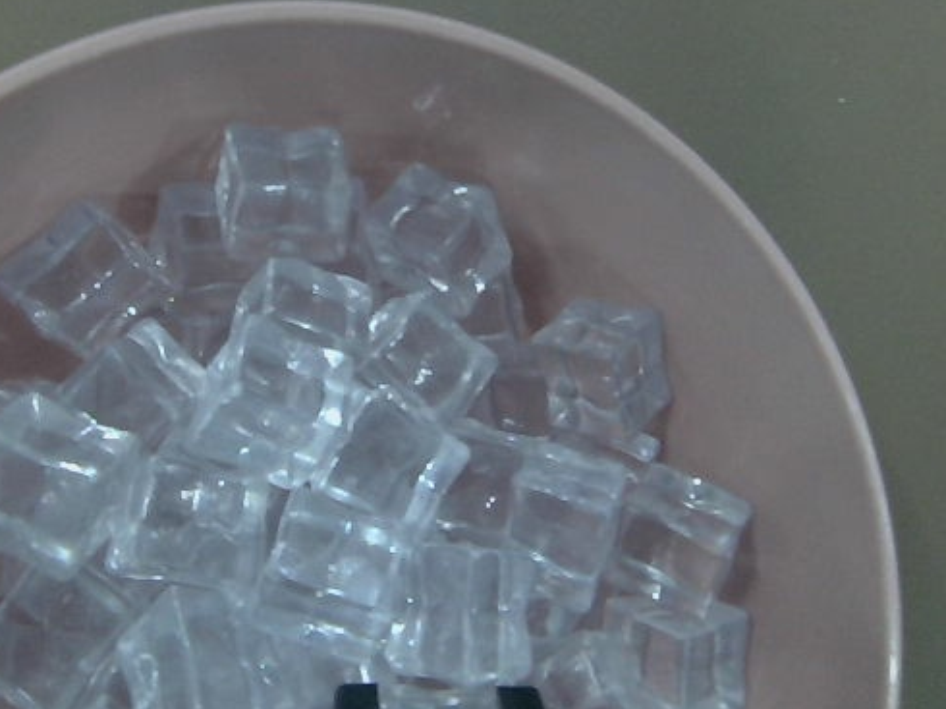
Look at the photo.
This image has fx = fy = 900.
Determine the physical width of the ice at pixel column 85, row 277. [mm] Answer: 26 millimeters
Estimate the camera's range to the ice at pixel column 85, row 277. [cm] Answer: 18.2 centimeters
